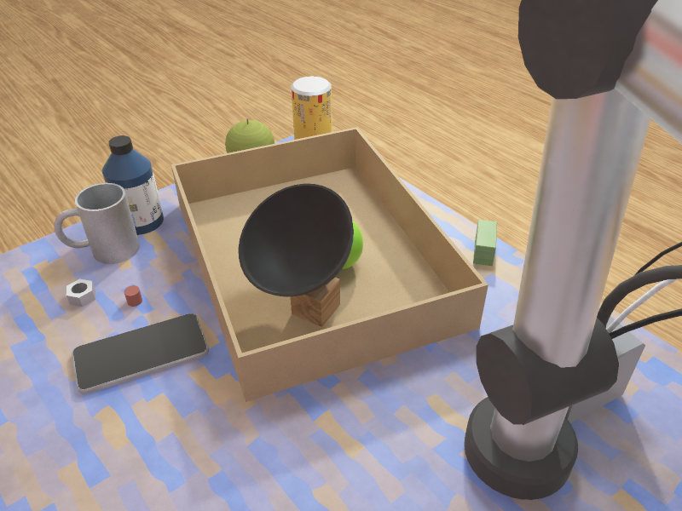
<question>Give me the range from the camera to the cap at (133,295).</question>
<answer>The cap at (133,295) sits about 0.817 m away.</answer>
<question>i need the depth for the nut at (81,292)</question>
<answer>It's 0.848 m away.</answer>
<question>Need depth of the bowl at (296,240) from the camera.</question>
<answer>0.817 m from the camera.</answer>
